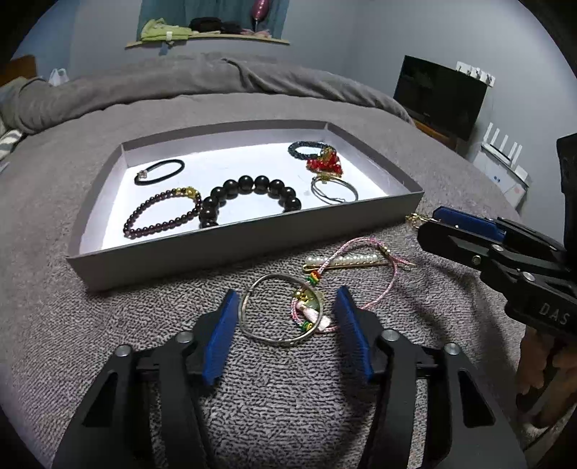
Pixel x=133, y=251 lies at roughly 9.7 centimeters from the camera.
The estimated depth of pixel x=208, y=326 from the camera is 8.4 centimeters.
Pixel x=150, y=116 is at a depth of 36.7 centimeters.
